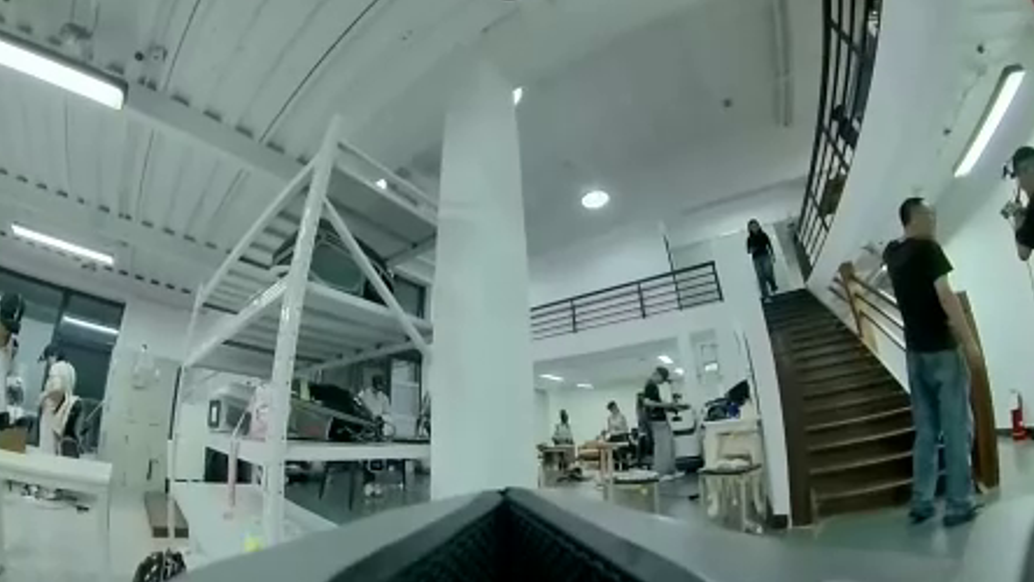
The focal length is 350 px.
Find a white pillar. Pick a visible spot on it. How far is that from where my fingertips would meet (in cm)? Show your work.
Where the fingertips would meet: pixel (515, 485), depth ≈ 11.0 cm
White pillar: pixel (490, 292), depth ≈ 104.3 cm
Ahead = object depth − fingertip depth = 104.3 − 11.0 = 93.3 cm
Right of the fingertips ≈ -1.2 cm
Down from the fingertips ≈ -14.7 cm
Total distance = √(ahead² + right² + down²) = √(93.3² + (-1.2)² + (-14.7)²) = 94.5 cm
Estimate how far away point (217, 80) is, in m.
1.632
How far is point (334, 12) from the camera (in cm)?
136.8
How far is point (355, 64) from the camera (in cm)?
170.2
